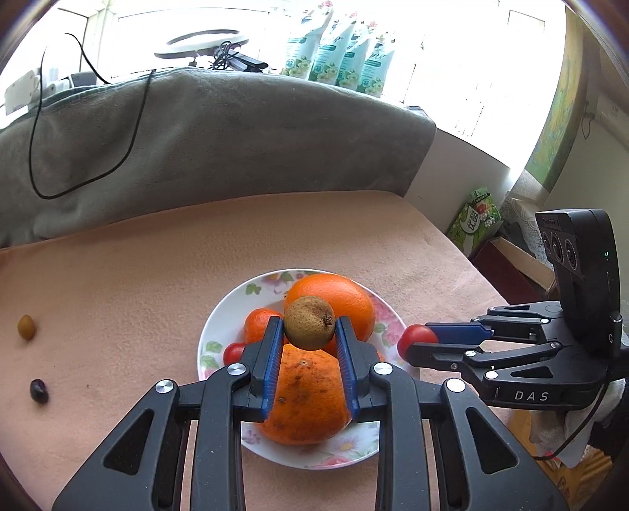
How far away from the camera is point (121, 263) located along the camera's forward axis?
21.8 centimetres

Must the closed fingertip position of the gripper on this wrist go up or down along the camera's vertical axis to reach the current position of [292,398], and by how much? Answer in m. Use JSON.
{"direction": "down", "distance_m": 0.040}

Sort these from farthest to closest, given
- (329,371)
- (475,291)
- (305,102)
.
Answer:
(475,291), (305,102), (329,371)

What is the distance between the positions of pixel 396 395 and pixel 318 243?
26.2cm

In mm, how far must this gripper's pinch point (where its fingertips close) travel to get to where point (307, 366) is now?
29

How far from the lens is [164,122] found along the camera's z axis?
0.20m

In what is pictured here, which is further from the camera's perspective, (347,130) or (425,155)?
(425,155)

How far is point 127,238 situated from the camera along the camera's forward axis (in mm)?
242

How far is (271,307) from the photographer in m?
0.22

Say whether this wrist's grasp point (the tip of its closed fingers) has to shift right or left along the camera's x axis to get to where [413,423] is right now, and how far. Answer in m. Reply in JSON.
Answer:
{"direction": "right", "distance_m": 0.029}

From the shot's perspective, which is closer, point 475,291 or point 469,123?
point 475,291

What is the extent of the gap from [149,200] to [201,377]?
0.22 meters

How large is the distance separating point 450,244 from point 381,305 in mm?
272

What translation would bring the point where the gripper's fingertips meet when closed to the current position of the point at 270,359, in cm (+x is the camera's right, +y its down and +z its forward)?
(-1.5, 0.3, -4.5)

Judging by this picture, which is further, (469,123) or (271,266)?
(469,123)

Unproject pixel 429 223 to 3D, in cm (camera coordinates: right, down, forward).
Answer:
(23.8, -7.4, 43.6)

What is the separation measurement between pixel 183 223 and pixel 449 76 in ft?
6.01

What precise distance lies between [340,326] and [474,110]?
2.13m

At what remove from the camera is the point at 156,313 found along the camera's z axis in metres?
0.19

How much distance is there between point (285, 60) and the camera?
0.37 meters

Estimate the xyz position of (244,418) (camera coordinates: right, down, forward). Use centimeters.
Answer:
(-2.2, 5.2, 6.6)

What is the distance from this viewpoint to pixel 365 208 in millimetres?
402

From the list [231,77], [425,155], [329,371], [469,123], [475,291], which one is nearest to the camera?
[329,371]

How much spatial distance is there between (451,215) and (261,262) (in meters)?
0.68

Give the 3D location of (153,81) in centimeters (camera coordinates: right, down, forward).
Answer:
(-17.5, -20.1, 16.9)

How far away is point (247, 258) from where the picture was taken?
0.896 feet

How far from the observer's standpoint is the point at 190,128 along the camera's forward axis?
215mm
